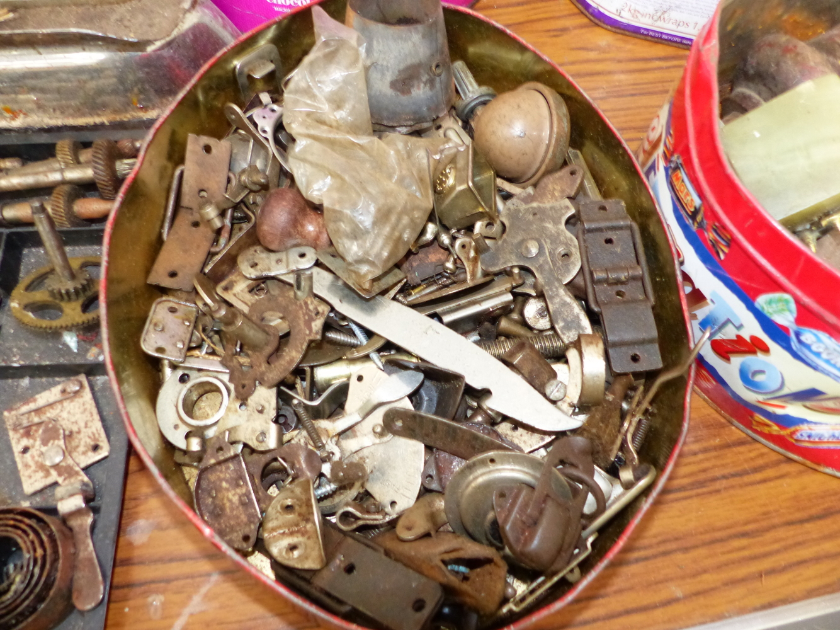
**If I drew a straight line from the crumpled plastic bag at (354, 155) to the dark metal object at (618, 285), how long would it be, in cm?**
11.1 centimetres.

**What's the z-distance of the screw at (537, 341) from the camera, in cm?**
30.9 centimetres.

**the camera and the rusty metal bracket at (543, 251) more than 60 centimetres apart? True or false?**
False.

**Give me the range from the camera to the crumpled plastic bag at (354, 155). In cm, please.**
30.8 centimetres.

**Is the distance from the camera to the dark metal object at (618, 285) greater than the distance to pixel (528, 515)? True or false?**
True.

